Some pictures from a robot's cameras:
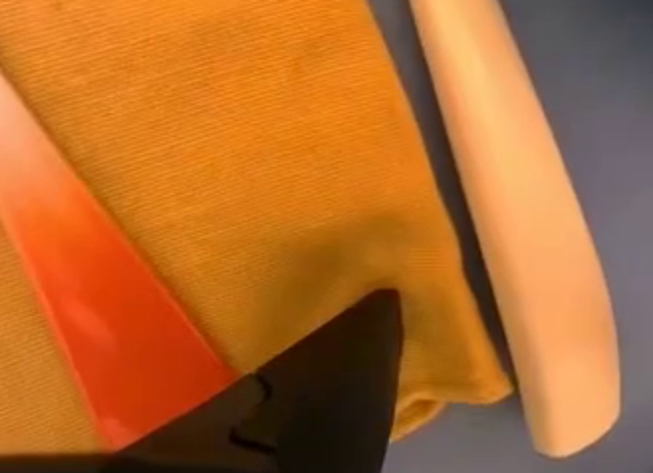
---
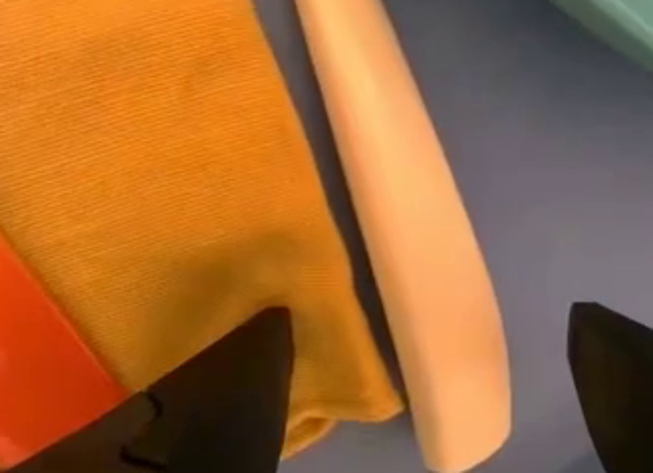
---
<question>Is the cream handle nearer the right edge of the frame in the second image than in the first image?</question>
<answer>no</answer>
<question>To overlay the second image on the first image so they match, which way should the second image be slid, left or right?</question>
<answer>right</answer>
